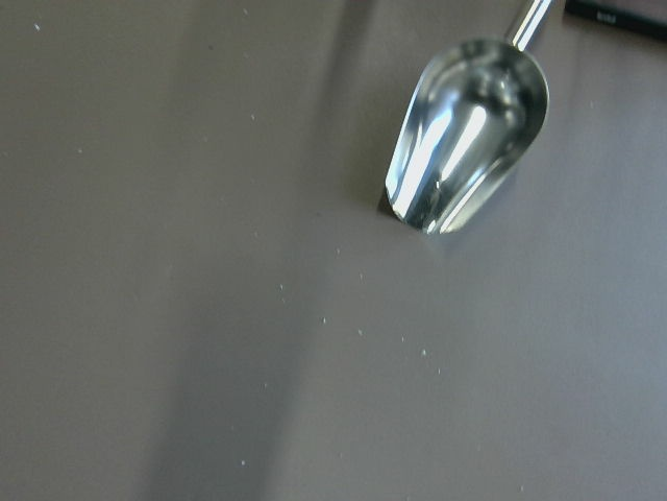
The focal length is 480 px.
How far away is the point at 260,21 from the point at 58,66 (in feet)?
0.572

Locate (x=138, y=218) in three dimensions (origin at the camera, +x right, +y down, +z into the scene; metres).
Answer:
(-0.159, -0.024, 0.390)

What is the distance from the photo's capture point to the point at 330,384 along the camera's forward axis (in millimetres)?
373

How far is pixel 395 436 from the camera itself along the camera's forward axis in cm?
36.8

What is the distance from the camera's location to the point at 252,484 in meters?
0.363

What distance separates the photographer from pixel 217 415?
370 mm

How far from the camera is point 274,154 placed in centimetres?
39.7

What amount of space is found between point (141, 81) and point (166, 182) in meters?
0.090

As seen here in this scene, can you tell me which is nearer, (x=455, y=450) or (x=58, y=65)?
(x=455, y=450)

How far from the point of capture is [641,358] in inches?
14.81

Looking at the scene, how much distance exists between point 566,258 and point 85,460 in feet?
1.330

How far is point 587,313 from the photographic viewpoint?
1.249 feet

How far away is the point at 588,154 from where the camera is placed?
0.398m

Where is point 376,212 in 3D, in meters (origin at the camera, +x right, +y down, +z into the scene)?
(0.034, -0.030, 0.391)

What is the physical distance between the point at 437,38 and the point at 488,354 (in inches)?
10.49

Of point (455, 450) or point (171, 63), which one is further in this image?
point (171, 63)

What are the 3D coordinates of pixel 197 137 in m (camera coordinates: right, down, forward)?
(-0.114, -0.092, 0.399)

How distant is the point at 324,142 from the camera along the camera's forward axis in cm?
39.9

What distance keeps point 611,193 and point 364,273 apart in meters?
0.213

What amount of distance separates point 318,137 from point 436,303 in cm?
16.6

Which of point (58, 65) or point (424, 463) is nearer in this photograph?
point (424, 463)
